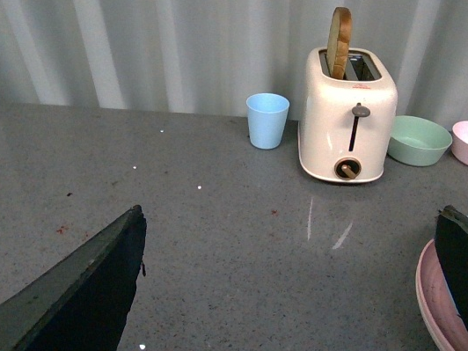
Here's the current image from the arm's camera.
up/down move to align with the pink plate at pixel (449,335) (tool frame): down: 26.8 cm
the pink plate at pixel (449,335) left or right of hand: right
the pink plate at pixel (449,335) camera depth: 34.6 cm
